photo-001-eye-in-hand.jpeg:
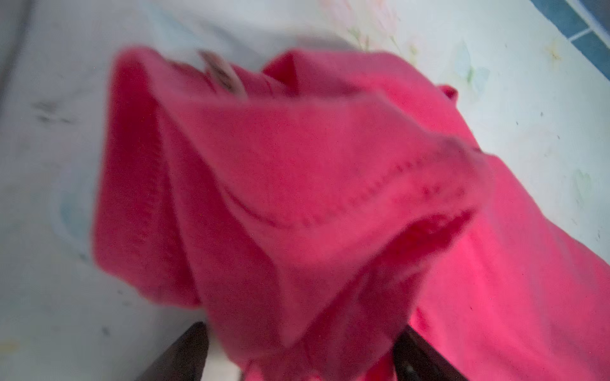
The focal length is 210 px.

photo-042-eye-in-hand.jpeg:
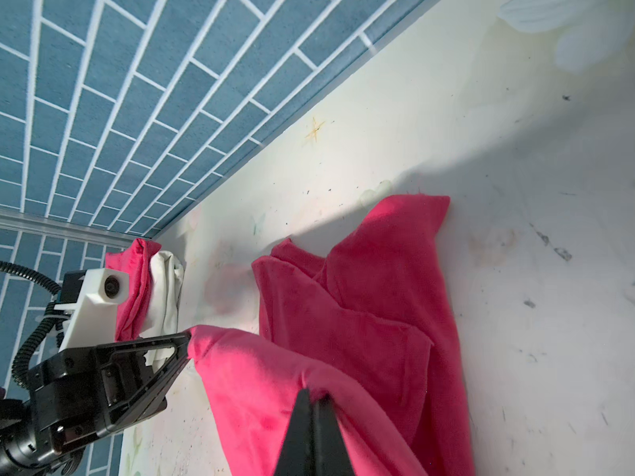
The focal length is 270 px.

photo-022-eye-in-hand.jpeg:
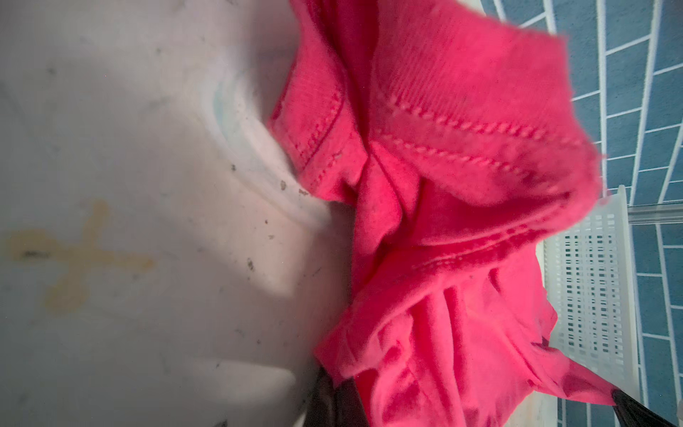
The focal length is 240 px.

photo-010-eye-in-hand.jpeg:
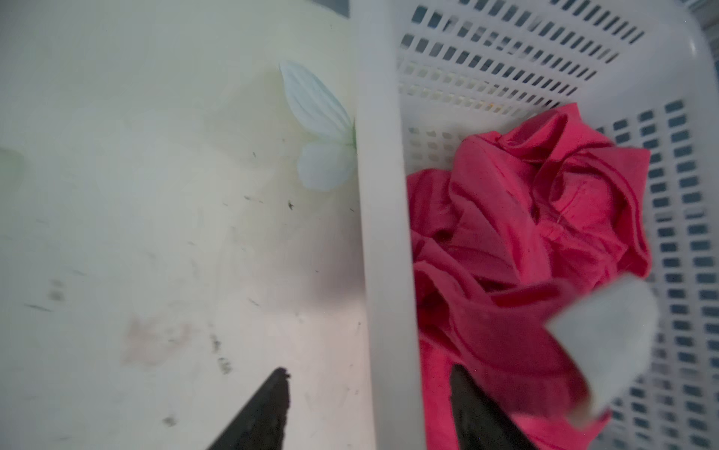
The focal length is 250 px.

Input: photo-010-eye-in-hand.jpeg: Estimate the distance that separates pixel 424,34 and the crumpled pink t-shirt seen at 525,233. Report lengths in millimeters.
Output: 120
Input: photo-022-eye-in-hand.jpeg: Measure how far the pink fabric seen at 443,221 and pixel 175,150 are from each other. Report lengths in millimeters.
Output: 83
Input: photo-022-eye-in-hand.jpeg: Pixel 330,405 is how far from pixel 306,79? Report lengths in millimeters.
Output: 89
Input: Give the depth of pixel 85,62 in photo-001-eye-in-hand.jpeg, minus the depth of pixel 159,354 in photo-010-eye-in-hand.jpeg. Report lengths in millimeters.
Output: -41
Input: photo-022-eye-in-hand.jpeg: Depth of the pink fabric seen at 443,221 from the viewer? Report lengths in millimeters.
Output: 78
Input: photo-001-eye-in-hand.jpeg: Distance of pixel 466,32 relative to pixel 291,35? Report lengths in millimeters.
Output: 169
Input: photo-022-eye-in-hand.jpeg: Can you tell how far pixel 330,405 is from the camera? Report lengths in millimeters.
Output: 70
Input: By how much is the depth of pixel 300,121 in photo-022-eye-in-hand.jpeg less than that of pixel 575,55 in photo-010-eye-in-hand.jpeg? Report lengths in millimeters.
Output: 90
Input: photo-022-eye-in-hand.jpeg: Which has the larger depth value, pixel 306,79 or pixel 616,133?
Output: pixel 616,133
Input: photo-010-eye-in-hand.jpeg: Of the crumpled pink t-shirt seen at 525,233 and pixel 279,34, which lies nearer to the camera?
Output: crumpled pink t-shirt seen at 525,233
